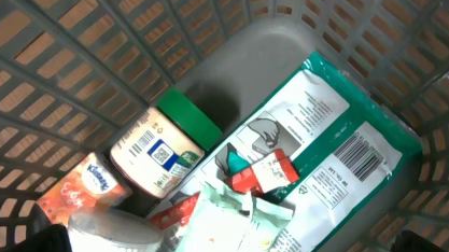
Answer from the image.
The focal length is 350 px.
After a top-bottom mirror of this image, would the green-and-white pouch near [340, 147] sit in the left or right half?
Right
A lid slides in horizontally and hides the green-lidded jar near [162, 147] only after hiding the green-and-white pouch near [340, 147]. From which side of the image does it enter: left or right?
Right
